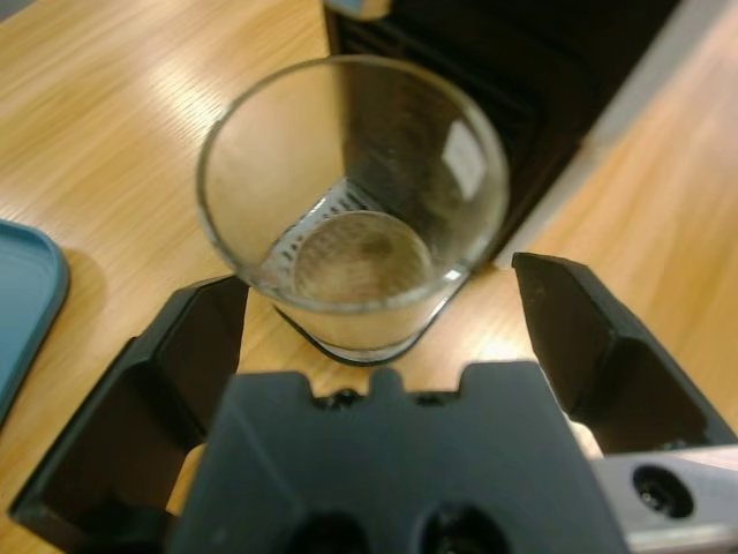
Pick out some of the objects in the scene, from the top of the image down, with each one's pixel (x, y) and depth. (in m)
- black coffee machine: [558, 82], 0.075 m
- blue tray: [34, 270], 0.178 m

